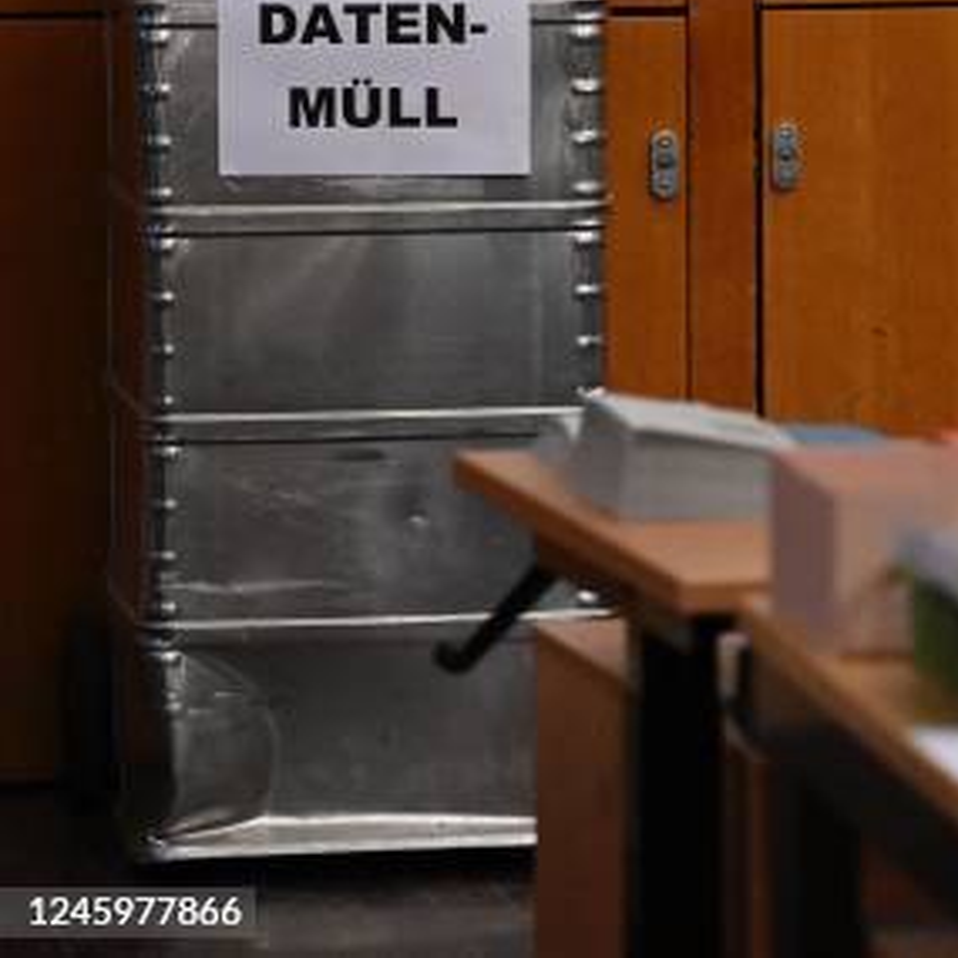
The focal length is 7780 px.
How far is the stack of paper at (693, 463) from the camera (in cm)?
548.2
